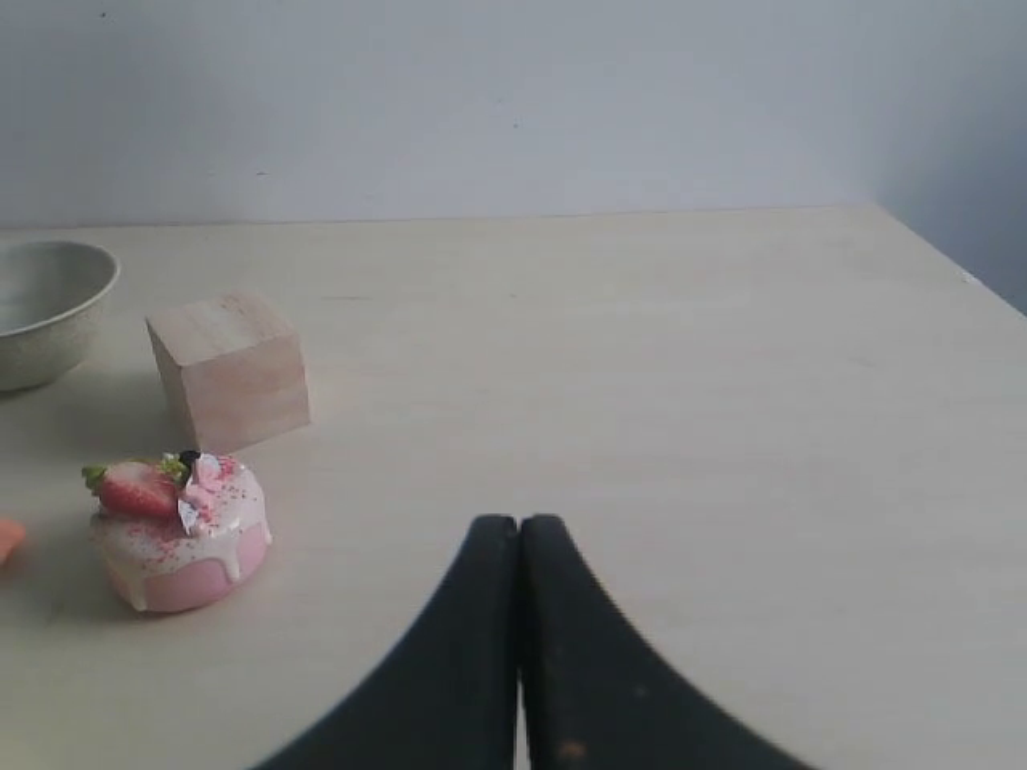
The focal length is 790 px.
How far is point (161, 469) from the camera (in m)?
0.323
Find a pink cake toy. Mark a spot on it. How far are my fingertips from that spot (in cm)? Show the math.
Where the fingertips would meet: pixel (521, 575), depth ≈ 12.0 cm
Pink cake toy: pixel (180, 522), depth ≈ 31.3 cm
Forward = object depth - fingertip depth = 31.3 - 12.0 = 19.3 cm
Right of the fingertips ≈ -13.1 cm
Down from the fingertips ≈ 3.3 cm
Distance = √(forward² + right² + down²) = √(19.3² + (-13.1)² + 3.3²) = 23.6 cm
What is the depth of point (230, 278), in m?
0.586
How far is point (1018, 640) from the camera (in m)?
0.320
